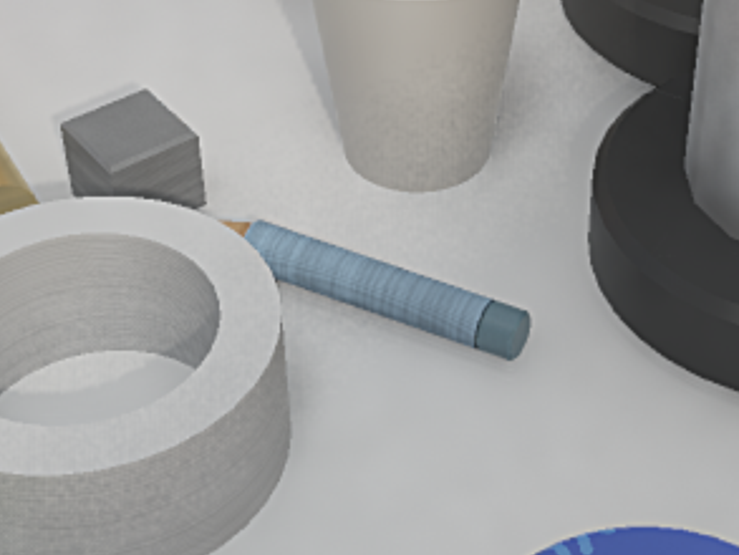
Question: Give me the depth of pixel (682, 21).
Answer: In this image, the depth of pixel (682, 21) is roughly 622 mm.

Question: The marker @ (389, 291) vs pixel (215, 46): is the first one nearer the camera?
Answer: Yes.

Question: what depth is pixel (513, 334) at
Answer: The z-distance from the camera to pixel (513, 334) is 534 mm.

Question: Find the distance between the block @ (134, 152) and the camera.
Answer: The block @ (134, 152) has a depth from the camera of 575 mm.

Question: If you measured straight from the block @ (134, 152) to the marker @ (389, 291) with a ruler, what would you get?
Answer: From the block @ (134, 152) to the marker @ (389, 291) it is 96 mm.

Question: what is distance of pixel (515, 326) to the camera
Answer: Pixel (515, 326) appears at a camera distance of 535 mm.

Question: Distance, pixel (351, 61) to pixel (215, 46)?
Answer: The direct distance between pixel (351, 61) and pixel (215, 46) works out to 117 mm.

